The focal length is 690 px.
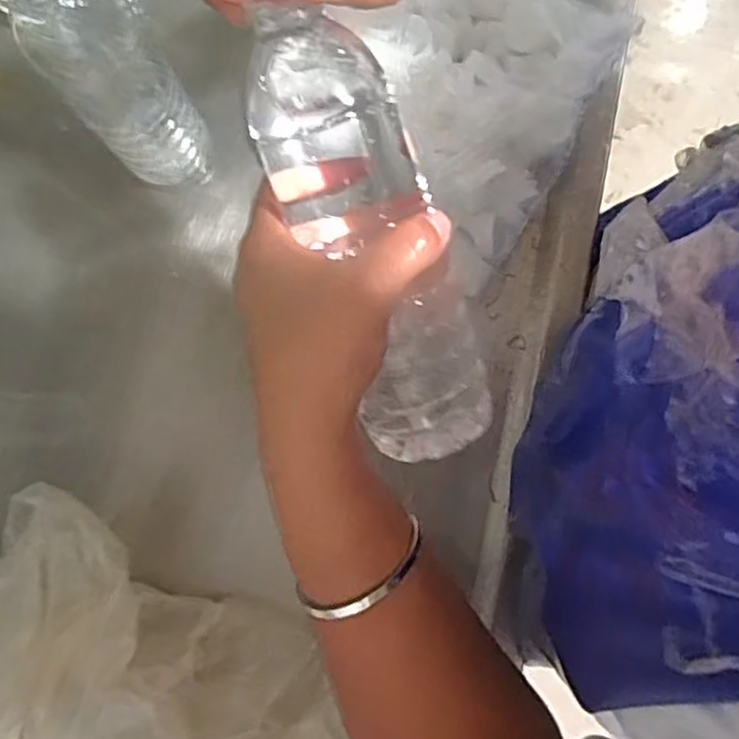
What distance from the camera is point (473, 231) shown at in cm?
45.3

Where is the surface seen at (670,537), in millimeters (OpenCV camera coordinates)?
(93, 50, 216)

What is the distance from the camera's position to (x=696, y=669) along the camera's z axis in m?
0.193

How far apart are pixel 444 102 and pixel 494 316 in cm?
14.9

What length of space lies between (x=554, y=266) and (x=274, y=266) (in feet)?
0.903

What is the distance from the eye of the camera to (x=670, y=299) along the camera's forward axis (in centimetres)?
23.0

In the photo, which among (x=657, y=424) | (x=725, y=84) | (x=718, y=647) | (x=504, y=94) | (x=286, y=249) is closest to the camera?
(x=718, y=647)

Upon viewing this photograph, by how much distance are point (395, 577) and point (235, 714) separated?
0.740 feet

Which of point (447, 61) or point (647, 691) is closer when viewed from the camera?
point (647, 691)

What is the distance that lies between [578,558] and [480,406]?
3.41 inches

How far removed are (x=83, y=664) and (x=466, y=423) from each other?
0.249 metres

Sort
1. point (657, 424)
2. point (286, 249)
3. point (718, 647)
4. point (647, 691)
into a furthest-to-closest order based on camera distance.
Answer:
point (286, 249)
point (657, 424)
point (647, 691)
point (718, 647)

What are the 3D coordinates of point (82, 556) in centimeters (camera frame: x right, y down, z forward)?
(-15.0, 9.6, 38.5)

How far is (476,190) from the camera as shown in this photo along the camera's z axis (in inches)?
17.28

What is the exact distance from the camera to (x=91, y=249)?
0.508 meters

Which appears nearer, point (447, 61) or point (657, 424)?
point (657, 424)

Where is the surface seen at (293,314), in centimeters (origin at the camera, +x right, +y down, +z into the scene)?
(-2.9, -2.2, 26.7)

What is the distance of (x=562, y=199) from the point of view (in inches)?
19.16

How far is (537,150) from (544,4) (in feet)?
0.335

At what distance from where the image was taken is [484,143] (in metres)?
0.437

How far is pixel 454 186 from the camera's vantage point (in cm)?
43.5

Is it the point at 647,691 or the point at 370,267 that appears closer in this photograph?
the point at 647,691

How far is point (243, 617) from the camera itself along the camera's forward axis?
0.462 metres
